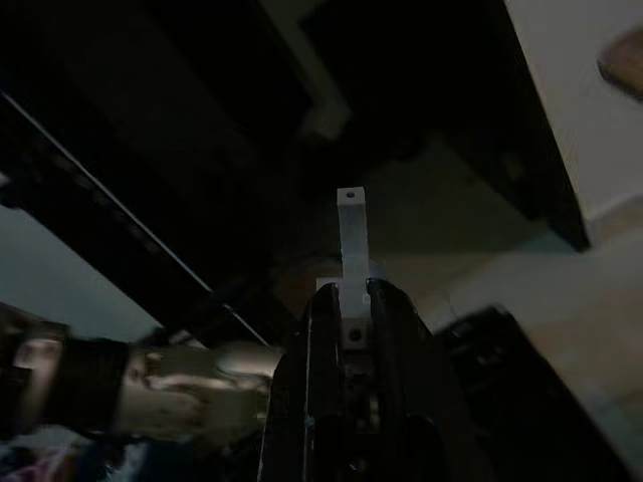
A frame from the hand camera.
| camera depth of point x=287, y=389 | 3 inches |
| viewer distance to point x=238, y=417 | 10 inches |
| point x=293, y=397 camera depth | 3 inches |
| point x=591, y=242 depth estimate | 36 inches |
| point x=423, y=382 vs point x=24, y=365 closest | point x=423, y=382 |
